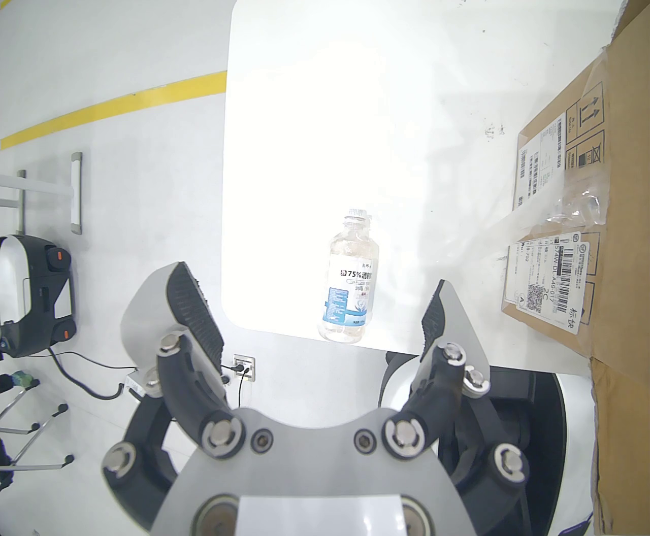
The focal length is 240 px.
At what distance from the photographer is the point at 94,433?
146.7 cm

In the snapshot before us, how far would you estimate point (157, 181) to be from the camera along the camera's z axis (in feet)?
3.89

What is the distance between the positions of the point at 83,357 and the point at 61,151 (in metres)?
1.29

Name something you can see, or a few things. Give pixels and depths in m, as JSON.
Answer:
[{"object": "bottle", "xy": [350, 285], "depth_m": 0.312}]

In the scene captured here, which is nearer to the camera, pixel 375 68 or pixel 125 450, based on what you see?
pixel 125 450

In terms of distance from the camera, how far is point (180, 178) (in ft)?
3.77

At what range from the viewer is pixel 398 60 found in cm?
32.8

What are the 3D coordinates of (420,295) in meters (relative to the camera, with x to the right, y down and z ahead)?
(0.150, 0.036, 0.348)

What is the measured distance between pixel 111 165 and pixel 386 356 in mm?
1685

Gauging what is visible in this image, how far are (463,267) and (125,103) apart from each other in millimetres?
1749

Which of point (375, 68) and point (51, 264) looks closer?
point (375, 68)

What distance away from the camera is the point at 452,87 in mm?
313

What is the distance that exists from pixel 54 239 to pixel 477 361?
7.220 feet

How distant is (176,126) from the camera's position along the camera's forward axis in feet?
3.72

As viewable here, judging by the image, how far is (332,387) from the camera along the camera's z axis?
101.9 cm

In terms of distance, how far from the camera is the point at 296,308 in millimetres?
398

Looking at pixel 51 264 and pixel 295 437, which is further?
pixel 51 264

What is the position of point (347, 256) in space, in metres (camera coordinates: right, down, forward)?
(0.040, -0.018, 0.310)
